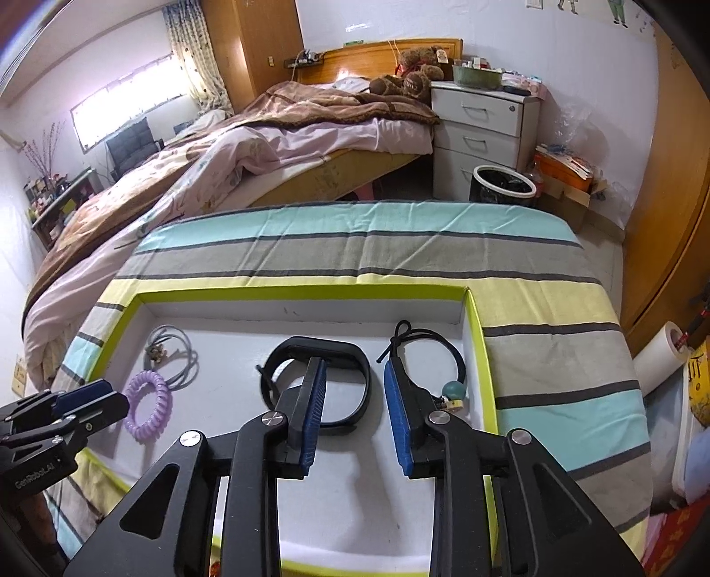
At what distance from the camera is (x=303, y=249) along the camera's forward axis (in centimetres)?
24.8

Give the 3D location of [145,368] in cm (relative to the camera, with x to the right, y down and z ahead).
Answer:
(-16.8, 5.7, 16.9)

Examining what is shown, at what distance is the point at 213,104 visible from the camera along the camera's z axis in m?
1.875

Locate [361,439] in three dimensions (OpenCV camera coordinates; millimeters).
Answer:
(5, 75, 132)

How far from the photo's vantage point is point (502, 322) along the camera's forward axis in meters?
0.168

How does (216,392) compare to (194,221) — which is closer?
(216,392)

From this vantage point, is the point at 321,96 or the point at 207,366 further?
the point at 321,96

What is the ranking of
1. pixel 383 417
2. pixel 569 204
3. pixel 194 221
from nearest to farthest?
1. pixel 383 417
2. pixel 194 221
3. pixel 569 204

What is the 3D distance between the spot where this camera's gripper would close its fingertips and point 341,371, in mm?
33

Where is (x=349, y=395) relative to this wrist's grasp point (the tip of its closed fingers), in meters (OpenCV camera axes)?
(-0.003, 0.019, 0.021)

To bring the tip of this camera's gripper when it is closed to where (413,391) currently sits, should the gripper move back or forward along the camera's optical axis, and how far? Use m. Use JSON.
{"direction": "back", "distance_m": 0.036}

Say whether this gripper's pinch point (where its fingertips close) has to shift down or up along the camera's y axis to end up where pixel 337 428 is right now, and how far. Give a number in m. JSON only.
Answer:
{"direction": "down", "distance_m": 0.029}

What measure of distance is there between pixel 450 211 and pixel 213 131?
1.922m

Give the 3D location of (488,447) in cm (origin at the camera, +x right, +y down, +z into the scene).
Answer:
(4.1, 4.5, 6.7)

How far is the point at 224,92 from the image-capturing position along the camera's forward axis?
184.9 centimetres

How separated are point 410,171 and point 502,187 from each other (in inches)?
19.74

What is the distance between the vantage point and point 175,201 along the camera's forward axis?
51.6 centimetres

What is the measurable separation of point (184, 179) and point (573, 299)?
774 millimetres

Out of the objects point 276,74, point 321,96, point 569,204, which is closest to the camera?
point 569,204

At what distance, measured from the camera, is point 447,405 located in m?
0.123

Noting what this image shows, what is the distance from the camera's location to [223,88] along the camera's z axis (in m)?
1.823

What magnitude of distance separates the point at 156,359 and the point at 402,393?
0.198m

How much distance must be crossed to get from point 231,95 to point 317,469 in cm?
290.3

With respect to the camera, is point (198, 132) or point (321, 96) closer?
point (321, 96)

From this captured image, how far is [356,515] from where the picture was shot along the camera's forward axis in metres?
0.104

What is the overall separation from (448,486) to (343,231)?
235mm

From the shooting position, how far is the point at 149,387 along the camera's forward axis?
16.3 cm
